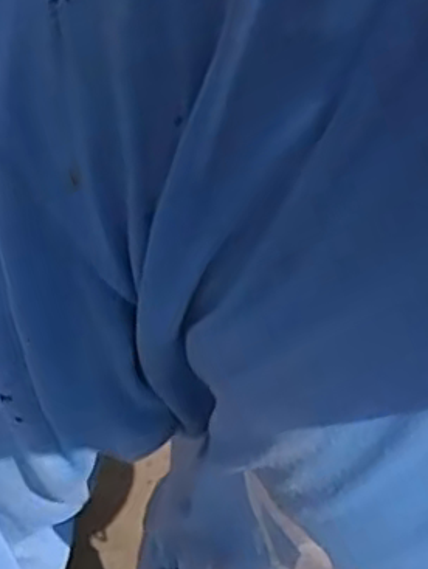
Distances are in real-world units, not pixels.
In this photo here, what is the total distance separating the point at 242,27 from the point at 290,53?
11 mm

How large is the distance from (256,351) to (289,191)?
43 millimetres

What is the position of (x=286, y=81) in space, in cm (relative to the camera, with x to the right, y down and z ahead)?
(1.4, -4.0, 17.9)

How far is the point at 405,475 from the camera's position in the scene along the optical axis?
0.207 m

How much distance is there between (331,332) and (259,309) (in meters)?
0.017

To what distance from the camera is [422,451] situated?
20.2 cm

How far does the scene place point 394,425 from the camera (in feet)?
0.663

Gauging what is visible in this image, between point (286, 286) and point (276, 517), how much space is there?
83 millimetres

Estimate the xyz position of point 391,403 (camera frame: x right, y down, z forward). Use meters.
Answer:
(0.040, 0.027, 0.199)

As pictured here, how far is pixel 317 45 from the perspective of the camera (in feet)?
0.576

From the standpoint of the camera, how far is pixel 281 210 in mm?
186

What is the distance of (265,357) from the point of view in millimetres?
208

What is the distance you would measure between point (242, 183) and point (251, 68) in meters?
0.023

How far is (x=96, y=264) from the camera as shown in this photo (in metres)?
0.218

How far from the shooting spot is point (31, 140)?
203 millimetres

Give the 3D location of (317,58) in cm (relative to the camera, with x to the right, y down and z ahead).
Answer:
(2.0, -4.4, 17.6)

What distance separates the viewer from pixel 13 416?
0.271 meters
